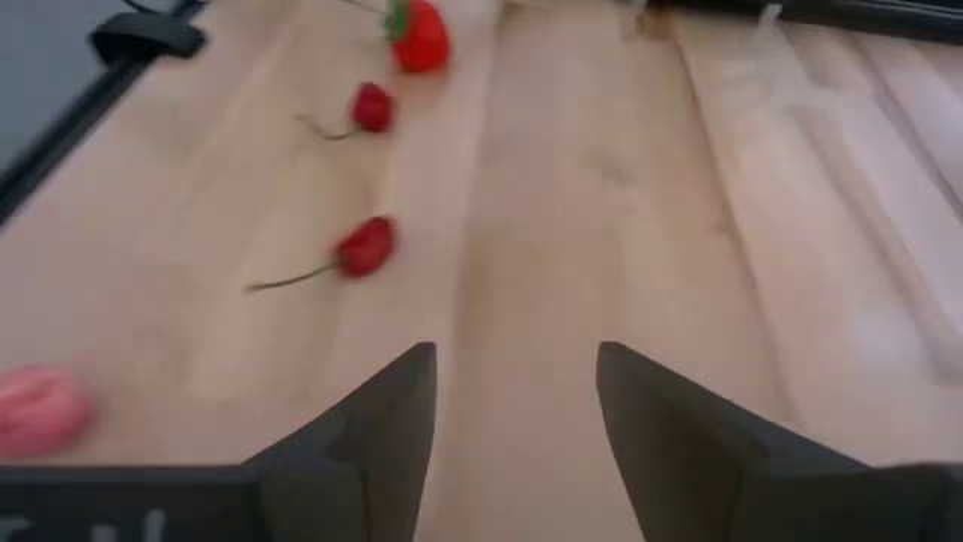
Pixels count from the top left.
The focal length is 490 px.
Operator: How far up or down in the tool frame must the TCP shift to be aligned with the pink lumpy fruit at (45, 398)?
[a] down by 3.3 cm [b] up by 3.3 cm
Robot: [a]
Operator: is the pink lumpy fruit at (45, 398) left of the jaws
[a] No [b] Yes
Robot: [b]
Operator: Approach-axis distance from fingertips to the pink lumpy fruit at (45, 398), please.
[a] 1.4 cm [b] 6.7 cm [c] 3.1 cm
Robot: [c]
